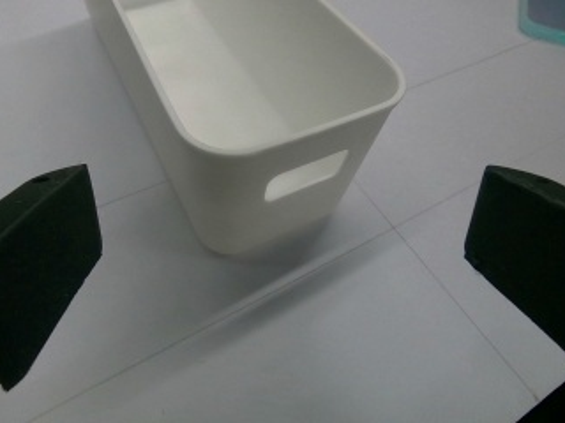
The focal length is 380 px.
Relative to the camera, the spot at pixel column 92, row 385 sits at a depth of 16.6 cm.
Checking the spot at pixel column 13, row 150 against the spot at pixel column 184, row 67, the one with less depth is the spot at pixel column 13, row 150.
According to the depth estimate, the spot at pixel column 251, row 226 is 18.3 cm from the camera.
